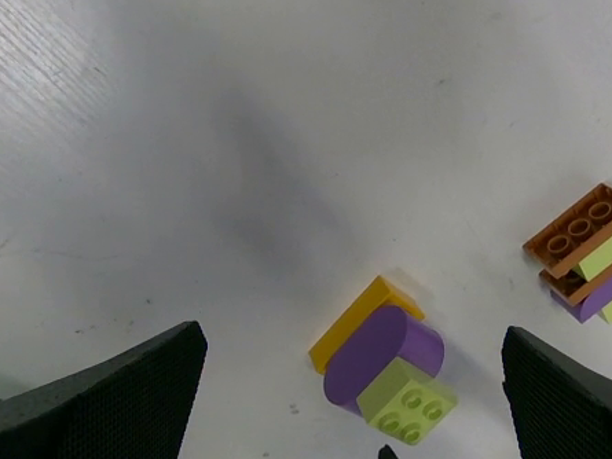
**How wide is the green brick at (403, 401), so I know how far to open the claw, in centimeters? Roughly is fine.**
About 4 cm.

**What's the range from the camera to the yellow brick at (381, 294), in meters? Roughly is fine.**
About 0.31 m.

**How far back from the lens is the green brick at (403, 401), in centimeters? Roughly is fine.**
About 26 cm.

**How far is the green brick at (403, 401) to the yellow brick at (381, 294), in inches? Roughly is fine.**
About 3 in.

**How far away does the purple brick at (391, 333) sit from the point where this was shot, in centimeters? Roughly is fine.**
About 28 cm.

